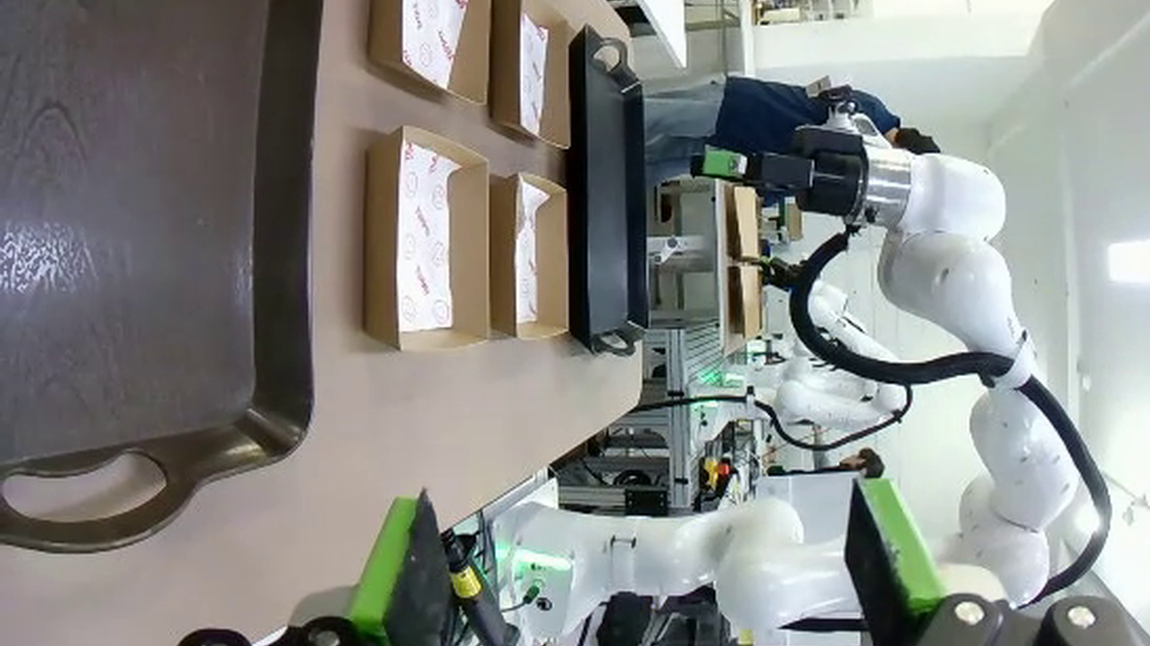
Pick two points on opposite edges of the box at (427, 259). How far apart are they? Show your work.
Actual size: about 15.7 cm
Edges: (427, 133), (427, 349)
Size in pixels = 349 - 133 = 216 px
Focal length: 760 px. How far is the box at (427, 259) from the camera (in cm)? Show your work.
Distance from the camera = focal length * actual size / size in pixels = 760 * 15.7 / 216 = 55.2 cm
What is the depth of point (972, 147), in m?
5.050
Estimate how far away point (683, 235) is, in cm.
273.2
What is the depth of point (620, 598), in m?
2.310
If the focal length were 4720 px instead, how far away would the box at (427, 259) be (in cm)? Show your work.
Distance from the camera = focal length * actual size / size in pixels = 4720 * 15.7 / 216 = 343.1 cm
